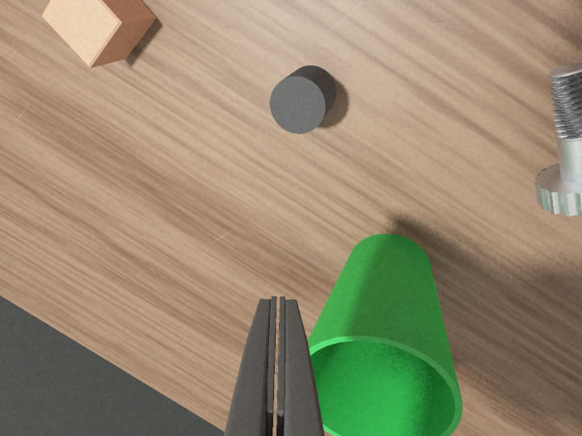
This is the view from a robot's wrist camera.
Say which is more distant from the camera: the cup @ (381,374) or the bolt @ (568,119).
The cup, by depth.

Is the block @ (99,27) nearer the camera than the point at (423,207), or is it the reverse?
It looks like the block @ (99,27) is nearer.

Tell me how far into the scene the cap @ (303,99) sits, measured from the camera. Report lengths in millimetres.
Looks like 206 mm.

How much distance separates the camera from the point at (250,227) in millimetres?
292 mm.

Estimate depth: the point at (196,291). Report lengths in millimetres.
Depth: 338 mm.

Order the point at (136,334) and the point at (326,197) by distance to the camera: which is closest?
The point at (326,197) is nearer the lens.

